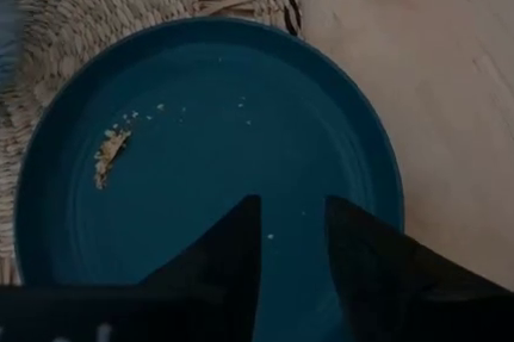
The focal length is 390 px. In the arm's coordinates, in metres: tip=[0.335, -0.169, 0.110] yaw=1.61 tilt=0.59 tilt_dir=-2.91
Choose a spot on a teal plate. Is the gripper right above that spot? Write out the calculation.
Teal plate: at (255, 123)
Where the gripper would land: (310, 227)
Error right in the image ≈ -0.029 m
Error up in the image ≈ 0.057 m
Image right, in the arm's axes = (cos(yaw), sin(yaw)) = (cos(1.61), sin(1.61)) = (-0.039, 0.999)
Image up, in the arm's axes = (-sin(yaw), cos(yaw)) = (-0.999, -0.039)
Move = error right · image right + error up · image up = -0.029 · (-0.039, 0.999) + 0.057 · (-0.999, -0.039) = (-0.056, -0.031) m
Goal = tip + move = (0.335, -0.169) + (-0.056, -0.031) = (0.279, -0.200) m
Distance to move = √((-0.056)² + (-0.031)²) = 0.064 m
Lined up (within 0.02 m)? 0.064 ≥ 0.02, so no
